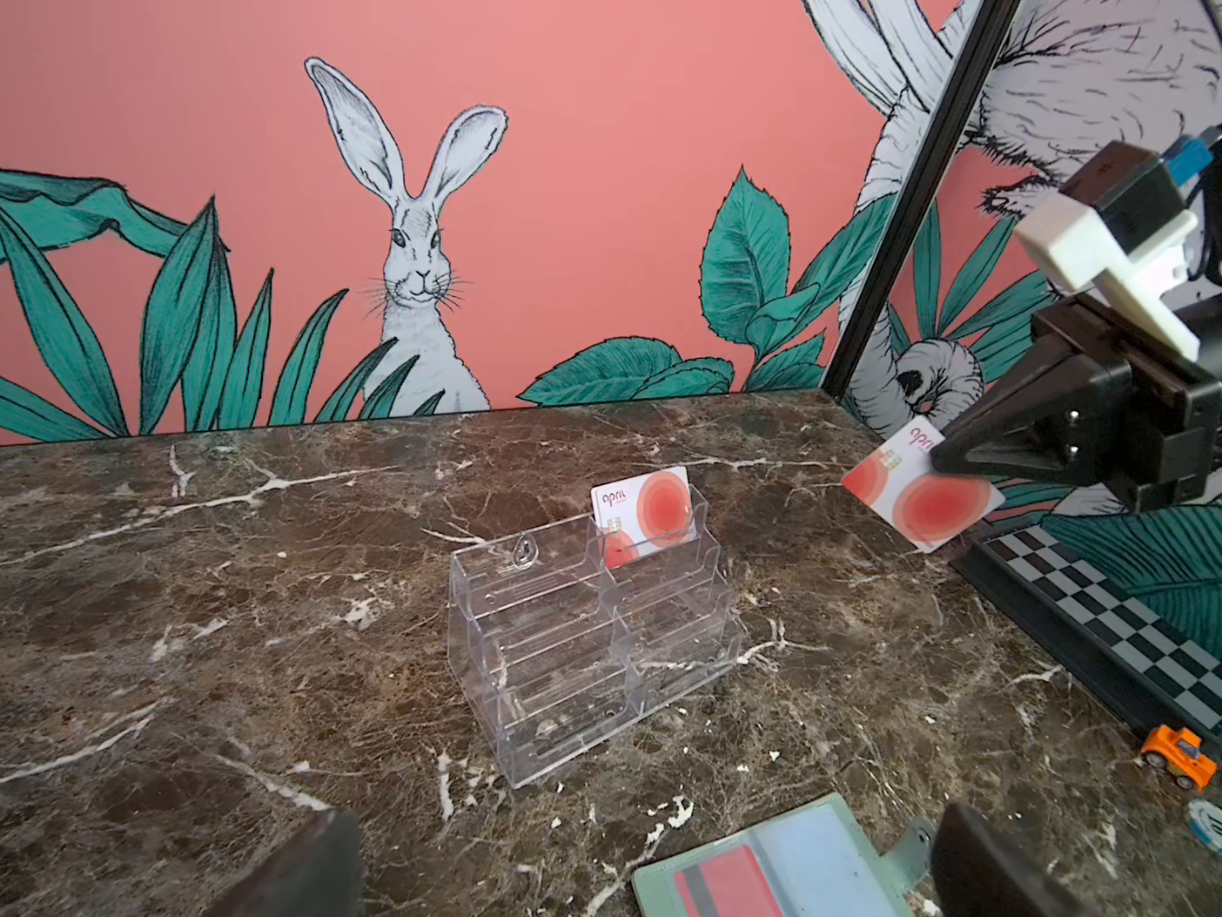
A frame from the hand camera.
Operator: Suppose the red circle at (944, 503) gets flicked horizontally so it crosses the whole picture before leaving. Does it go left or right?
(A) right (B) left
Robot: B
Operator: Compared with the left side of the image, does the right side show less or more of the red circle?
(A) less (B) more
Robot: B
